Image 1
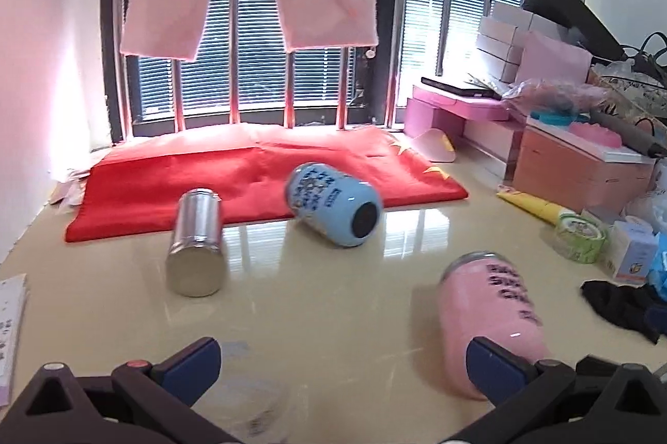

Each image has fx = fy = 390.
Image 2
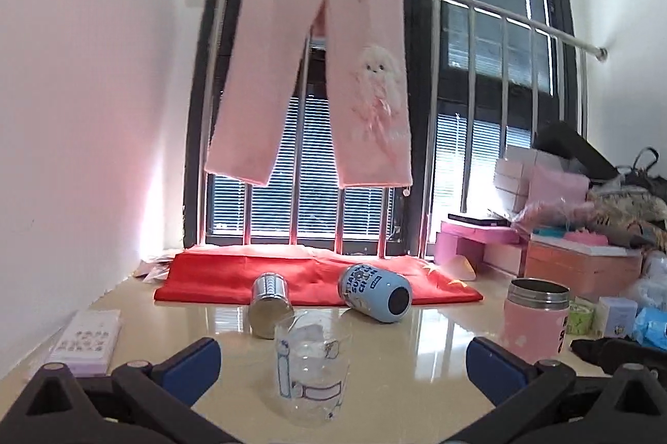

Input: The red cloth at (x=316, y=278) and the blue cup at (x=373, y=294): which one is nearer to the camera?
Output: the blue cup
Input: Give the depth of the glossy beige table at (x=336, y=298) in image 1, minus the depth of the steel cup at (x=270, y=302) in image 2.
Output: -11.9 centimetres
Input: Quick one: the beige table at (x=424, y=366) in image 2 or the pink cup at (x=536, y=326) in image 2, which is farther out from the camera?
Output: the beige table
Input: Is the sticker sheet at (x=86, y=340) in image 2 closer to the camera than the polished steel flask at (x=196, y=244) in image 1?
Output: no
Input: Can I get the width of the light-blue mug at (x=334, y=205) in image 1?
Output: 8.0 centimetres
